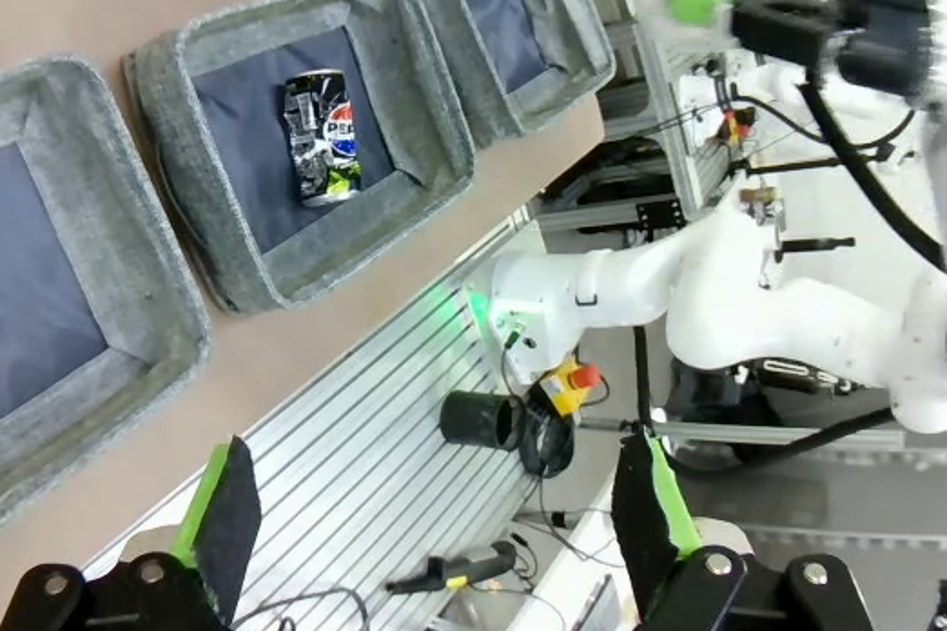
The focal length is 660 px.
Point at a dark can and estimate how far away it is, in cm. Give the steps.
Position in the image: (316, 106)
Edges: (310, 73), (335, 202)
Size in the image = sqrt((335 - 310)**2 + (202 - 73)**2) = 131 px
Actual size ~ 11.1 cm
Depth = focal length * actual size / size in the image = 660 * 11.1 / 131 = 55.9 cm
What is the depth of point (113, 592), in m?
0.091
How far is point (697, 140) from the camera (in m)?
1.876
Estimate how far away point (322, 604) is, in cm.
74.3
